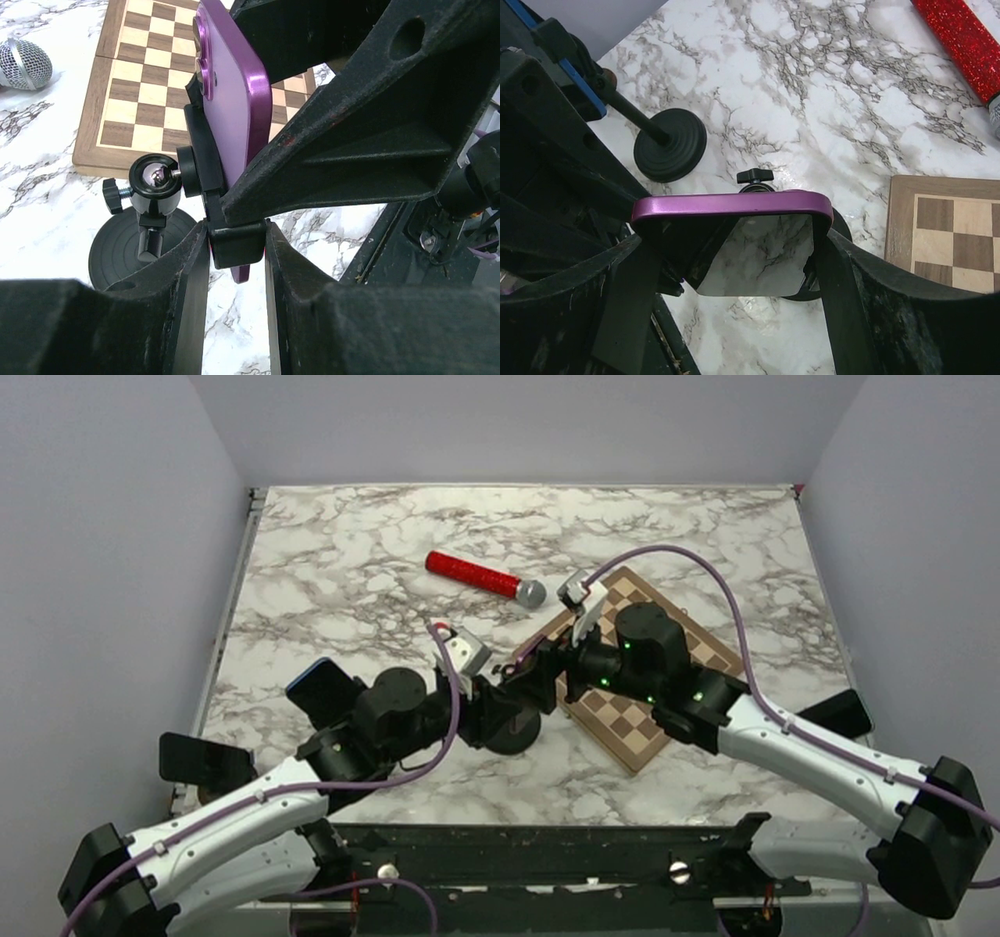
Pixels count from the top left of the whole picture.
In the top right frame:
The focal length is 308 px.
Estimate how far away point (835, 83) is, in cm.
39.2
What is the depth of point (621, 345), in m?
0.100
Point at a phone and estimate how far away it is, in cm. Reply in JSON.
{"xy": [731, 207], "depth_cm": 9.9}
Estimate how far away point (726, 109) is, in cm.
43.4
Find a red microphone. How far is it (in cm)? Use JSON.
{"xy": [957, 36], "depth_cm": 32.9}
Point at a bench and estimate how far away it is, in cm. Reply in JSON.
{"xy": [813, 94], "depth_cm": 39.8}
